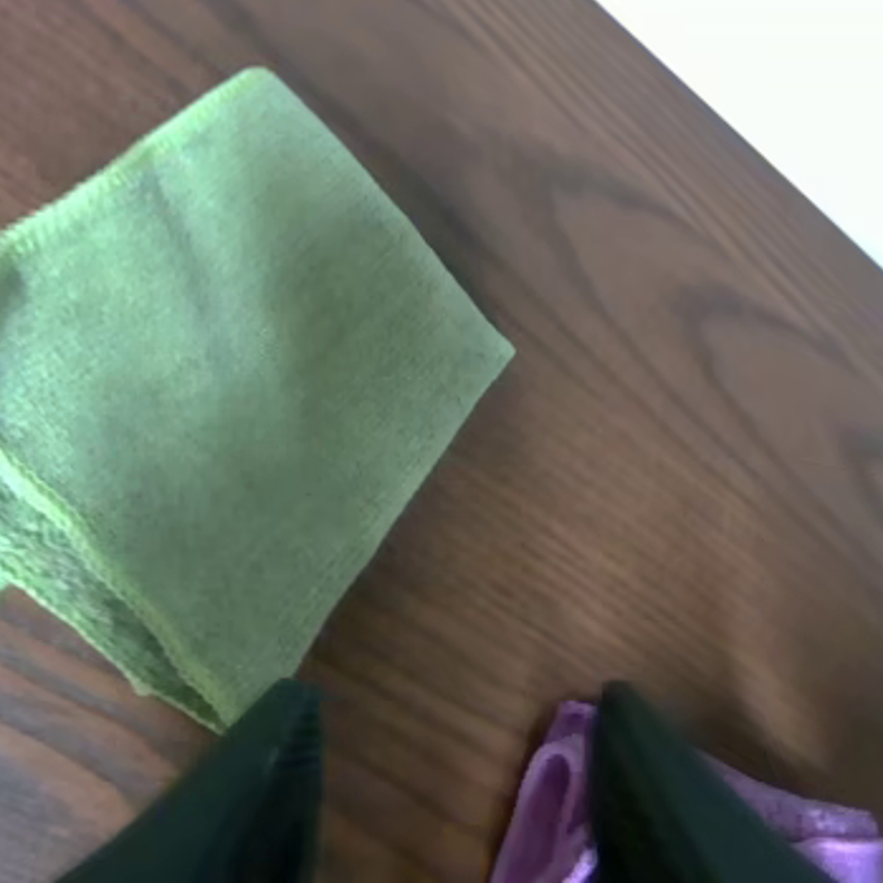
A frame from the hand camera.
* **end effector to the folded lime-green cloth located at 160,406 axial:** 10 cm
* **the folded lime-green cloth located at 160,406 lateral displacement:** left: 7 cm
